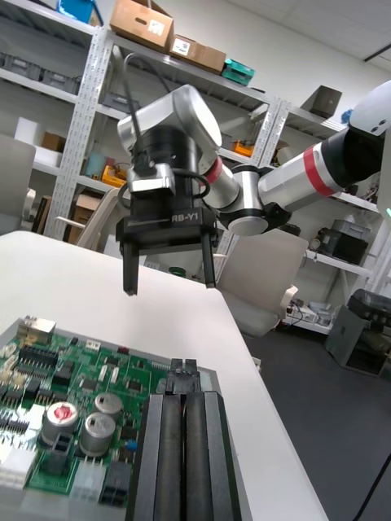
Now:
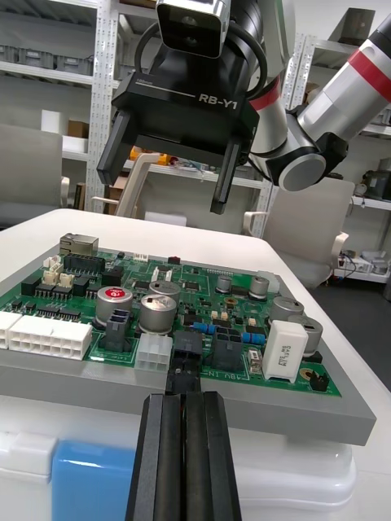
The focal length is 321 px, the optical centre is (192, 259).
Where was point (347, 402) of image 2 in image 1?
out of view
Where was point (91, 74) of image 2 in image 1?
[76, 93]
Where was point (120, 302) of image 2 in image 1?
[65, 424]
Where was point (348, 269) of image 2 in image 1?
[295, 317]
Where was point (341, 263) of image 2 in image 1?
[290, 310]
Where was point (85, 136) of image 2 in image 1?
[60, 150]
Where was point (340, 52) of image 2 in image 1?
[310, 120]
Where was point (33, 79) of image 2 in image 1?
[16, 85]
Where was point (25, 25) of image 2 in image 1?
[17, 33]
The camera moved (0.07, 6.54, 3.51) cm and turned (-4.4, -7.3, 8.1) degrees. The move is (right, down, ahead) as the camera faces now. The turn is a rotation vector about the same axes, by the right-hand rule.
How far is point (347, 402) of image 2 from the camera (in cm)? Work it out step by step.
Match in image 1: out of view, so can't triangulate
Depth by eye ≈ 13.5 cm
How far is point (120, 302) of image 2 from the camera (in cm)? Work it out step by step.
Match in image 1: (65, 424)
Lens distortion: small
With the camera's turn undone = (65, 424) rotated by (4.4, 7.3, -8.1) degrees = (134, 401)
Disparity in y = 401 − 302 = 99 px
Pixels from centre = 401 − 259 = 142 px
Depth = (focal length × move down − pixels from centre × move ahead) ÷ disparity = (321 × 6.54 − 142 × 3.51) ÷ 99 = (2099.34 − 498.42) ÷ 99 = 1600.92 ÷ 99 = 16.2 cm
